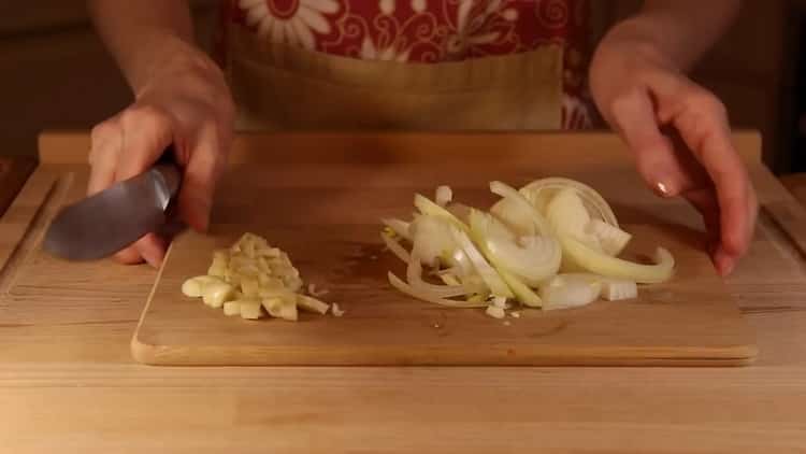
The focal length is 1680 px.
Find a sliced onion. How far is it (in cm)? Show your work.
Pixel: (618, 264)
Edge pixels: (563, 252), (672, 273)
Size in pixels = √((672 - 563)² + (273 - 252)²) = 111 px
Actual size ≈ 7.4 cm
Depth = focal length × actual size / size in pixels = 1680 × 7.4 / 111 = 112.0 cm
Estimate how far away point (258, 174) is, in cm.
133.5
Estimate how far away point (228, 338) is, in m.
1.048
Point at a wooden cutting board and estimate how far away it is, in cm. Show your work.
Pixel: (403, 324)
Edge pixels: (167, 259), (721, 281)
Size in pixels = √((721 - 167)² + (281 - 259)²) = 554 px
Actual size ≈ 37.4 cm
Depth = focal length × actual size / size in pixels = 1680 × 37.4 / 554 = 113.4 cm
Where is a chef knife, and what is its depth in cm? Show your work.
Pixel: (114, 215)
Edge pixels: (48, 252), (180, 179)
Size in pixels = √((180 - 48)² + (252 - 179)²) = 151 px
Actual size ≈ 9.6 cm
Depth = focal length × actual size / size in pixels = 1680 × 9.6 / 151 = 106.8 cm
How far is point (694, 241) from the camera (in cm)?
120.7
